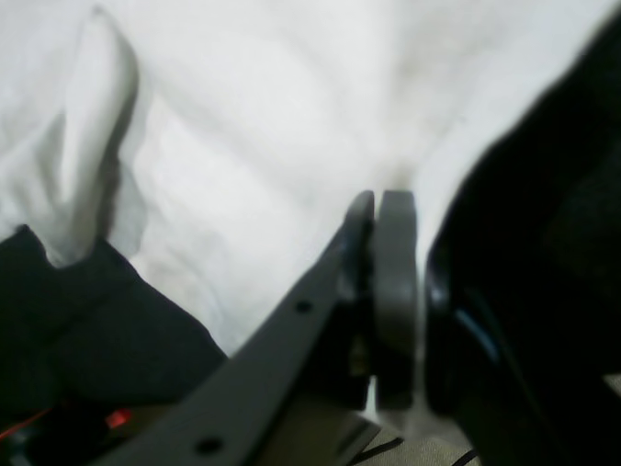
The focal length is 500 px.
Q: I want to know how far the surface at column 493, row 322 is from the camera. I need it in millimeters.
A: 77
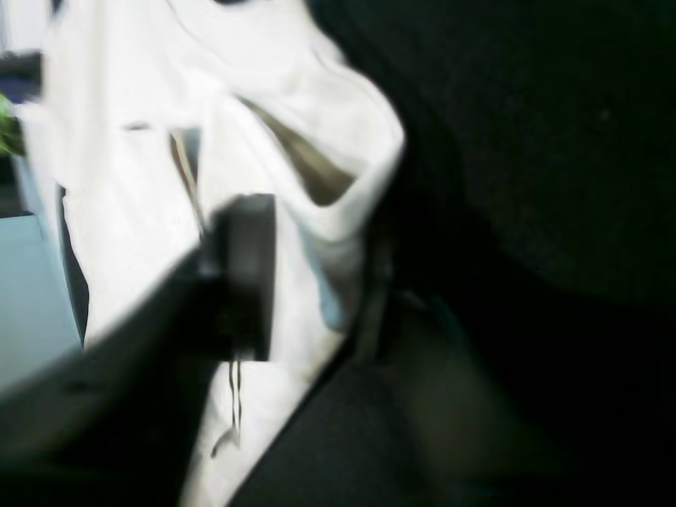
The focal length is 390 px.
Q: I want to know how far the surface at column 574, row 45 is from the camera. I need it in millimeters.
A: 70
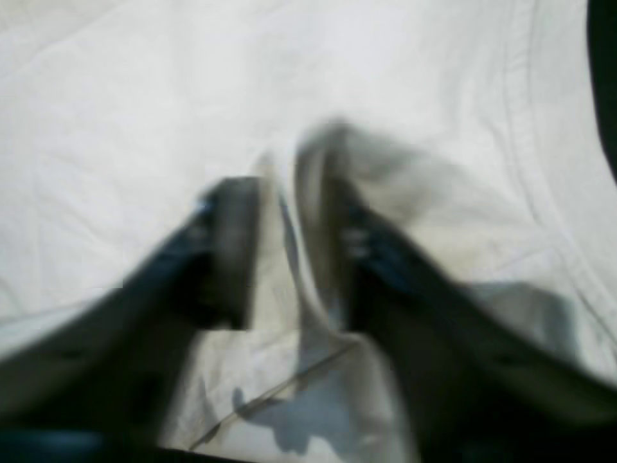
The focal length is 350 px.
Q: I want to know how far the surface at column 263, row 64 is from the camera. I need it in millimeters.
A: 190
